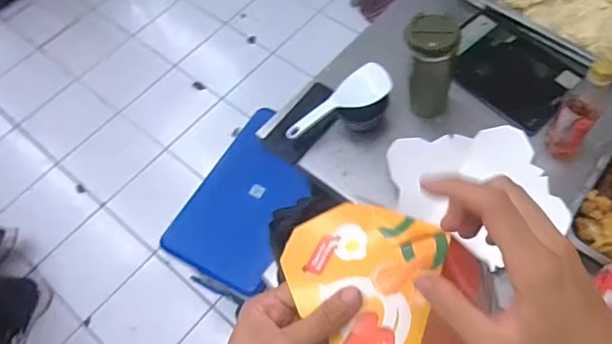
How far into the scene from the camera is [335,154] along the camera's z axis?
799 millimetres

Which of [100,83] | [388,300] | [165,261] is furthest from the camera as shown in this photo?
[100,83]

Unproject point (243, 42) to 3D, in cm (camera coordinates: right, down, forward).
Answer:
(-25.3, -54.5, 204.7)

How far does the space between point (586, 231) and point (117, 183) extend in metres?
1.61

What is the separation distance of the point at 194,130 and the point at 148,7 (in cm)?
89.5

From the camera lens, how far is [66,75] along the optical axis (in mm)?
2181

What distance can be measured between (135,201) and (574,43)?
1509mm

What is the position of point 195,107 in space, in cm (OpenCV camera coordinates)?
(-42.3, -25.3, 192.5)

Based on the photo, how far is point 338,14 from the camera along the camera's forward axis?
1.97m

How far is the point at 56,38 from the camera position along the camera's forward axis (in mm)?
2259

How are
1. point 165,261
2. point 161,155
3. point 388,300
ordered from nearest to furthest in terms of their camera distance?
1. point 388,300
2. point 165,261
3. point 161,155

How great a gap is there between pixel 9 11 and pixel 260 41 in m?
1.12

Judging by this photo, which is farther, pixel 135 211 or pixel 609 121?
pixel 135 211

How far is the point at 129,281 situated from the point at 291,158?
3.651ft

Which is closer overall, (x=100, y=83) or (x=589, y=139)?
(x=589, y=139)

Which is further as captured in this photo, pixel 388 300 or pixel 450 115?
pixel 450 115

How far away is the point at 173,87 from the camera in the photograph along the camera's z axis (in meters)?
2.01

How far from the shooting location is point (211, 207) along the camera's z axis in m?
1.28

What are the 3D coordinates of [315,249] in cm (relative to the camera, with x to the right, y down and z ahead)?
(0.8, 5.9, 35.5)

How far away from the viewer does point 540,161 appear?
725 millimetres

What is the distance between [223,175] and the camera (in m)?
1.29

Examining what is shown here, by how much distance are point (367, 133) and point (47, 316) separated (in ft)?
4.40

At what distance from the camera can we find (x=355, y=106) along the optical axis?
29.78 inches
